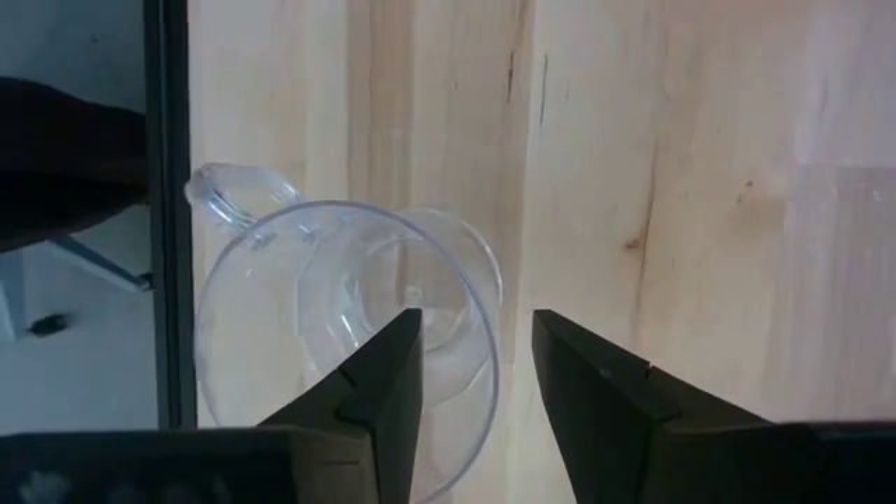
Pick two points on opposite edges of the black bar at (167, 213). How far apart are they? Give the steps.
Real size ≈ 1.7 cm
Edges: (151, 214), (189, 213)
Apparent size = √((189 - 151)² + (214 - 213)²) = 38 px
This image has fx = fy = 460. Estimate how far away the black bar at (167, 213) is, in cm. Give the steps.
Depth = focal length × real size / apparent size = 460 × 1.7 / 38 = 20.6 cm
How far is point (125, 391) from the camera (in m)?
1.13
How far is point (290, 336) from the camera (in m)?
0.20
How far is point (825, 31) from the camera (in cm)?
15.0
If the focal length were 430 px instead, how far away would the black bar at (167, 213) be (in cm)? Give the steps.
Depth = focal length × real size / apparent size = 430 × 1.7 / 38 = 19.2 cm
